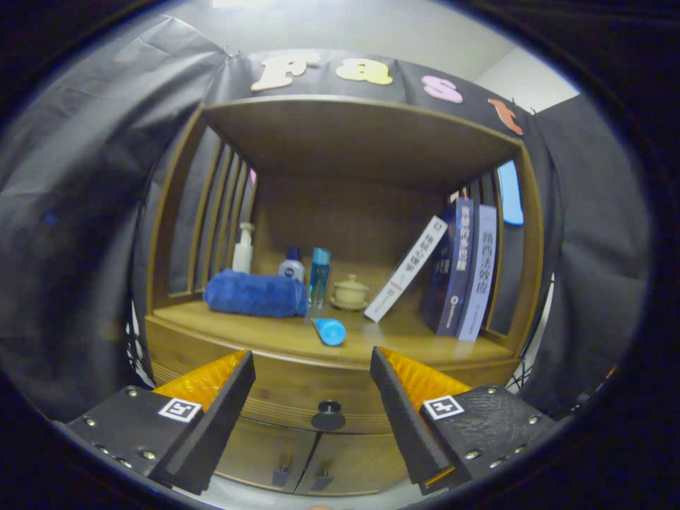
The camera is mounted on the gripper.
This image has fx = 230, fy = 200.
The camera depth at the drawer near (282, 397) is 0.218 meters.
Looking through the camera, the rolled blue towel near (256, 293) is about 0.334 meters away.
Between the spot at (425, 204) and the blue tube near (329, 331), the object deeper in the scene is the spot at (425, 204).
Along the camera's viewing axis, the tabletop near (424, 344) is 0.302 meters out.
